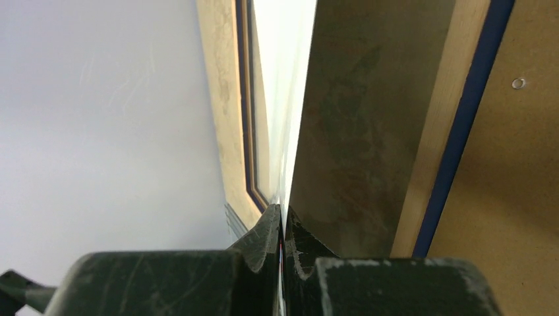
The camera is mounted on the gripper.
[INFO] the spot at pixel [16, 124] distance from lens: 22.3 in
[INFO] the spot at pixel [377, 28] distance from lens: 7.3 in
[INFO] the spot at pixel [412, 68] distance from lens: 6.6 in
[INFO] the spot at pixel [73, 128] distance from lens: 23.9 in
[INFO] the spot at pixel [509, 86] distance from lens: 4.9 in
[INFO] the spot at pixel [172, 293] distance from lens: 1.2 in
